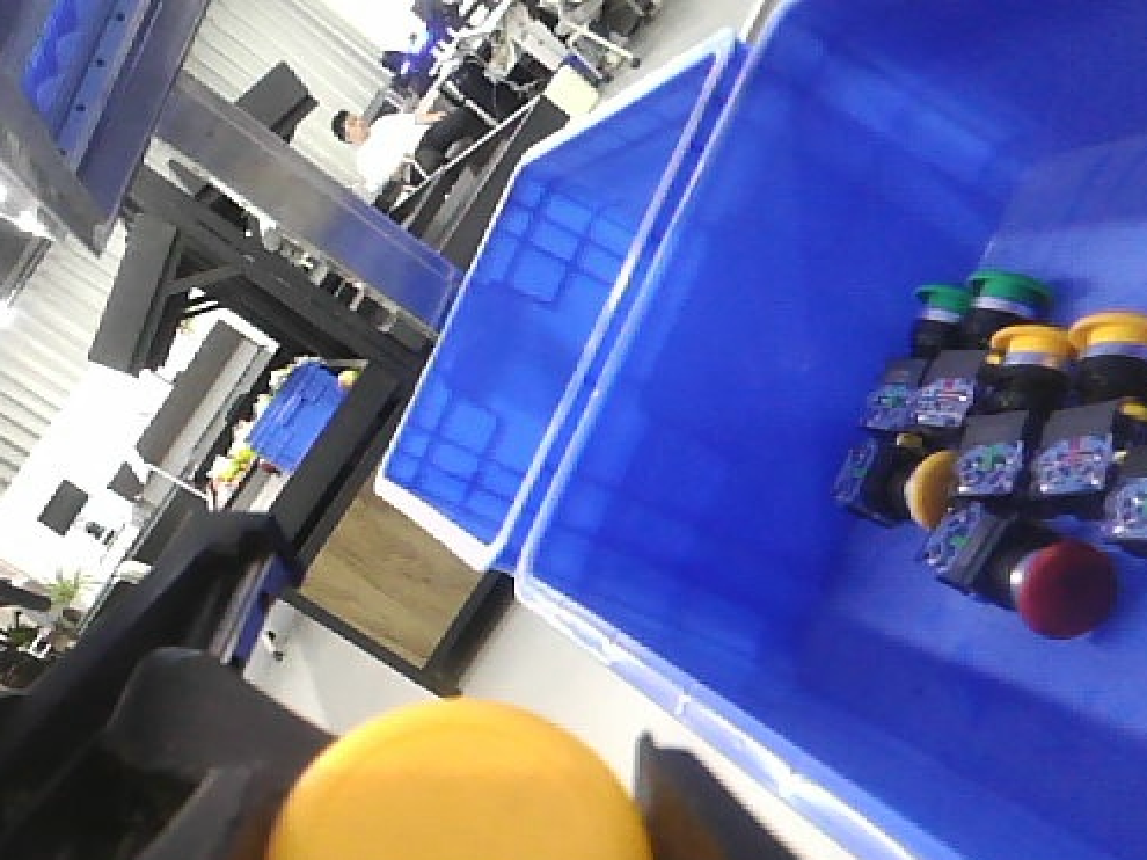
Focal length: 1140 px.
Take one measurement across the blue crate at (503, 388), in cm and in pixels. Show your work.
Real size: about 31.2 cm
Edge pixels: (438, 535), (643, 88)
Size in the image = sqrt((643 - 438)^2 + (535 - 88)^2) = 492 px
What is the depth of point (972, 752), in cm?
47.6
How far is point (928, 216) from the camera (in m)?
0.588
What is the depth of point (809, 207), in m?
0.575
